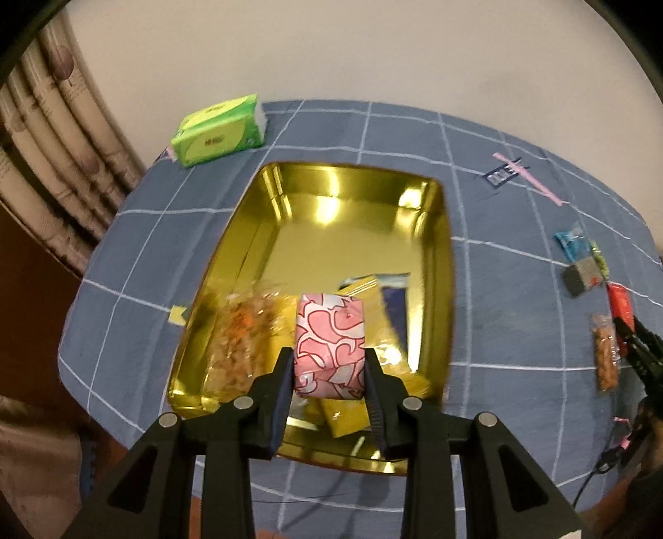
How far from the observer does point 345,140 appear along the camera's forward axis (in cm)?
31.1

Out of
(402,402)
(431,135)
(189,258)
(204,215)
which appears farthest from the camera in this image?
(431,135)

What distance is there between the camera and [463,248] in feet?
0.737

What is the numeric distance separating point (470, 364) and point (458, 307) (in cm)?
5.0

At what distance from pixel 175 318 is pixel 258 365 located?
115mm

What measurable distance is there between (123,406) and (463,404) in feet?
1.035

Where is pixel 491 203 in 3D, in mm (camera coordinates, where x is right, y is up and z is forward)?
(198, 99, 250)

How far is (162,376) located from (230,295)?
10.3cm

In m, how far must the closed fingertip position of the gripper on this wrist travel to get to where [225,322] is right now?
0.082

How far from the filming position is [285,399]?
90 mm

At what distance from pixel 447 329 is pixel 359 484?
129mm

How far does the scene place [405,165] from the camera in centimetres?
28.1

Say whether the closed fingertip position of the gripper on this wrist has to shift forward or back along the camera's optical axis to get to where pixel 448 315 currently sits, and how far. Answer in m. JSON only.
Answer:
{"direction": "forward", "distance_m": 0.025}

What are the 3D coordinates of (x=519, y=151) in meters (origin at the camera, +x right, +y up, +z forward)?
(0.332, 0.231, 0.300)

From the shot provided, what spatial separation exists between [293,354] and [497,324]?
184 mm

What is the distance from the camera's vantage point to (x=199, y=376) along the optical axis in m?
0.170

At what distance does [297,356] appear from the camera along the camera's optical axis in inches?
4.29

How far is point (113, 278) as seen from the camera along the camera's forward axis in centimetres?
24.5

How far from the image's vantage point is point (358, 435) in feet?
0.526

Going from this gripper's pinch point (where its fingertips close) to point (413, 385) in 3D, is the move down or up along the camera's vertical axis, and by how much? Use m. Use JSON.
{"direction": "down", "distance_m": 0.028}

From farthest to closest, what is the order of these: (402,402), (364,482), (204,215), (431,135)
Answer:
1. (431,135)
2. (204,215)
3. (364,482)
4. (402,402)

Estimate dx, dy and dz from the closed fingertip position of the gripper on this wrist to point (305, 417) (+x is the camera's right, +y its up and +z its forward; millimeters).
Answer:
(-15, -56, 29)

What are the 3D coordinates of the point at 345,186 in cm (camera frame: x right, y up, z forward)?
(1.9, 9.9, 24.1)

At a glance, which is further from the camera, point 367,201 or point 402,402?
point 367,201

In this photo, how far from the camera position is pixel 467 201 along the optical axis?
0.824 feet

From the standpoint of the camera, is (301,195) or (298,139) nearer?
(301,195)
